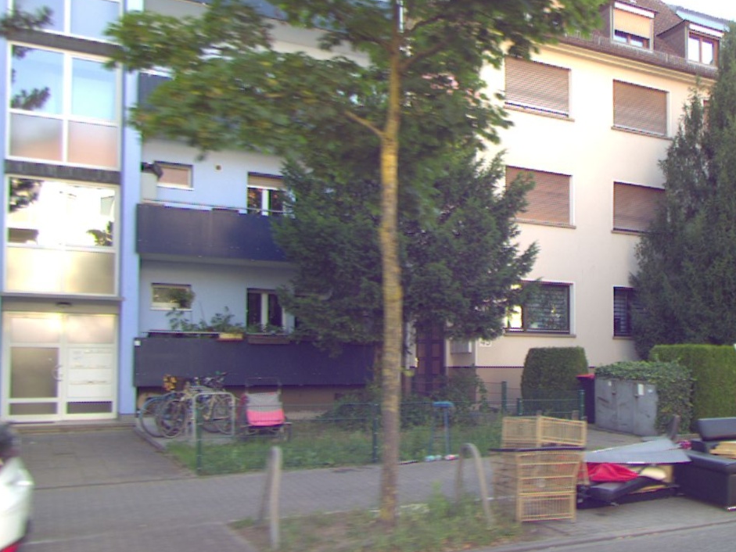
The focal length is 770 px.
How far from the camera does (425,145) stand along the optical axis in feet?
25.7

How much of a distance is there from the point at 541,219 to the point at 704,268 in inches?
188

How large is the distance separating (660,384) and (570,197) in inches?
352

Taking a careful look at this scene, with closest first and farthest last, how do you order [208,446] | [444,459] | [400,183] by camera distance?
1. [400,183]
2. [444,459]
3. [208,446]

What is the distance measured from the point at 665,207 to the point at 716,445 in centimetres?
1401

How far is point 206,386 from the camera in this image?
15.2 m

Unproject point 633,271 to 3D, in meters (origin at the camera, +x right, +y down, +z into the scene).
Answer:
(7.96, -0.15, 22.37)

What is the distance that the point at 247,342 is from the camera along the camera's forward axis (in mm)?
17995

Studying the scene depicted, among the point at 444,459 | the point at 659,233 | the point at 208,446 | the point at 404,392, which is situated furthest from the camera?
the point at 659,233

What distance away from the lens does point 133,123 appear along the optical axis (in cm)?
623

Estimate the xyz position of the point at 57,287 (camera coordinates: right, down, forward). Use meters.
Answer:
(-6.66, 0.27, 17.77)

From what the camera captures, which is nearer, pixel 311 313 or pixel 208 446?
pixel 208 446

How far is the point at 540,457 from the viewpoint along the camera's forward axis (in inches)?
297

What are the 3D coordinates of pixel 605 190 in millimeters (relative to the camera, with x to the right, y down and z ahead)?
(7058, -2451, 22355)

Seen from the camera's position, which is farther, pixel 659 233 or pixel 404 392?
pixel 659 233

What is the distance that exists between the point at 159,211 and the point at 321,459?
841 centimetres

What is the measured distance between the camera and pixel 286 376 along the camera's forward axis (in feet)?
59.9

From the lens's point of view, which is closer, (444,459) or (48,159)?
(444,459)

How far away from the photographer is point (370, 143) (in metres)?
8.37

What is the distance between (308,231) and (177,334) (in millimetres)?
5167

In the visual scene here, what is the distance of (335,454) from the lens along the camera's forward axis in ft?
36.8

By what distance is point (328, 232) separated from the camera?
1369cm

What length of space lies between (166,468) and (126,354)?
22.8ft
